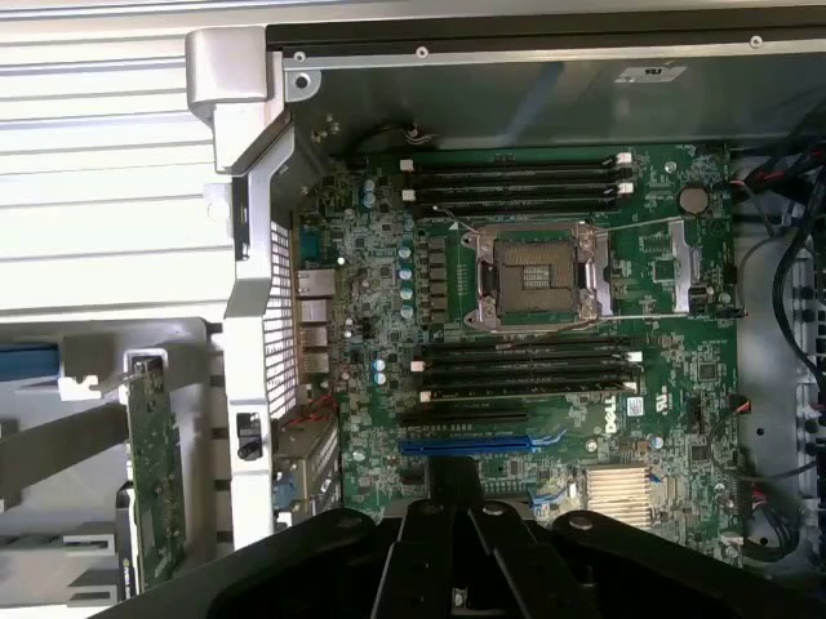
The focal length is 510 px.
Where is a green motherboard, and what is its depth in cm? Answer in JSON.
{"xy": [600, 357], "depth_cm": 35.0}
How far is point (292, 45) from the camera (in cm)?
20.3
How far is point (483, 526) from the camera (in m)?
0.10
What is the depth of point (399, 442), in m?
0.36
